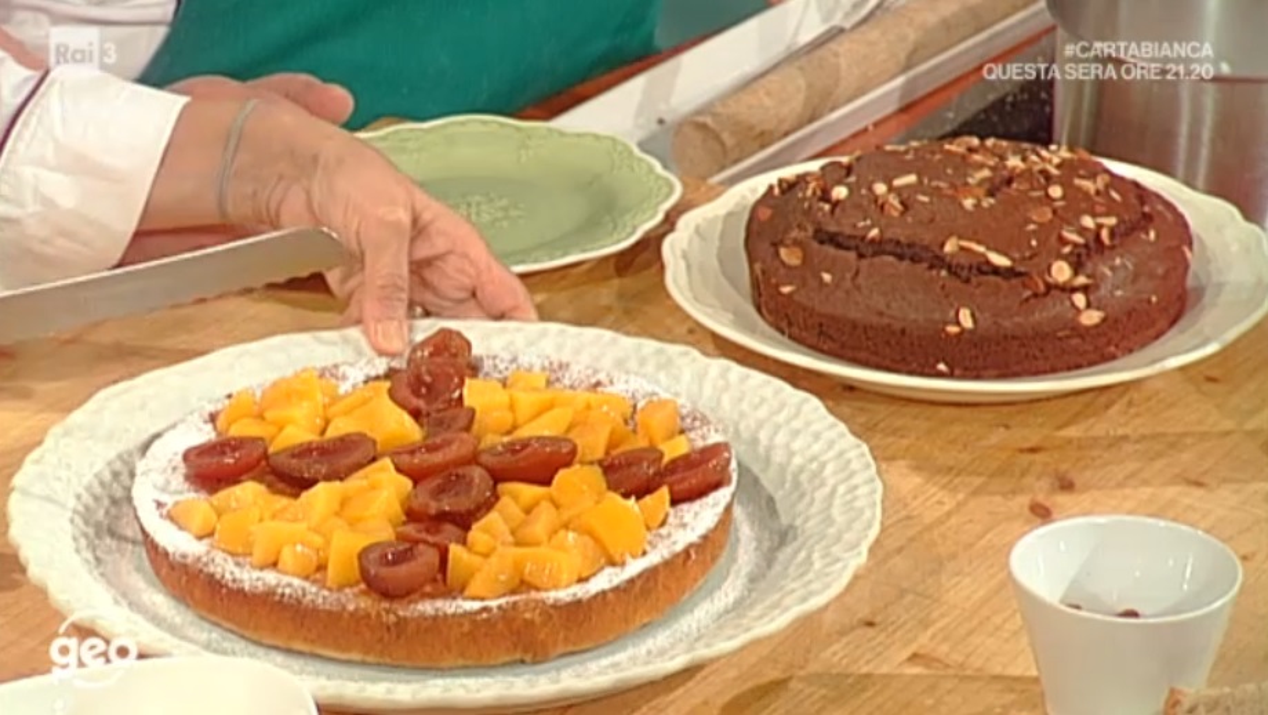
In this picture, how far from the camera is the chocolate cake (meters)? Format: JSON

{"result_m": 1.63}

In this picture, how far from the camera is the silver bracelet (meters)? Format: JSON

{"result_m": 1.73}

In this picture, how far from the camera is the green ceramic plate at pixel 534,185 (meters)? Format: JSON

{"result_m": 1.94}

